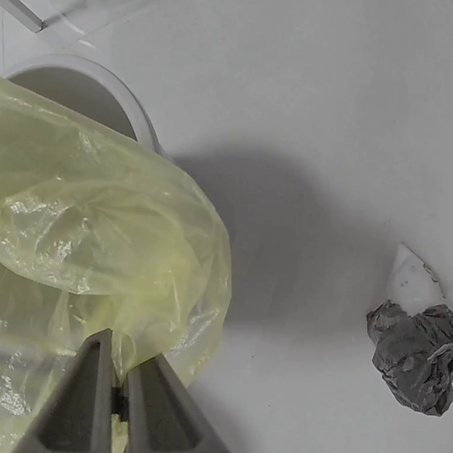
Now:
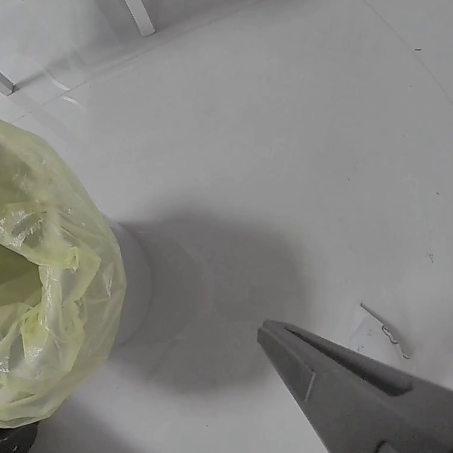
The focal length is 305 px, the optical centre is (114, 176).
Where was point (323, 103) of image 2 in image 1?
[370, 45]
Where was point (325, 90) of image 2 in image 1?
[372, 32]
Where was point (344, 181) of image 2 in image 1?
[390, 123]
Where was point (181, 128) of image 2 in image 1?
[227, 63]
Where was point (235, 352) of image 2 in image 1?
[282, 286]
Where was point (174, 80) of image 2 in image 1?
[218, 14]
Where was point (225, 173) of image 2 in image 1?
[273, 110]
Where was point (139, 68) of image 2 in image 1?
[179, 2]
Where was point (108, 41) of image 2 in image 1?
out of view
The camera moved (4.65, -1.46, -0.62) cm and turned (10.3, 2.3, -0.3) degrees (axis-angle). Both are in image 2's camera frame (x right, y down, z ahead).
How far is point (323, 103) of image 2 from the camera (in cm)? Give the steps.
Match in image 1: (370, 45)
Lens distortion: too large to triangulate
Depth by eye ~ 35.5 cm
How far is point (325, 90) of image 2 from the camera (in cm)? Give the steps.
Match in image 1: (372, 32)
Lens distortion: too large to triangulate
Depth by eye ~ 35.8 cm
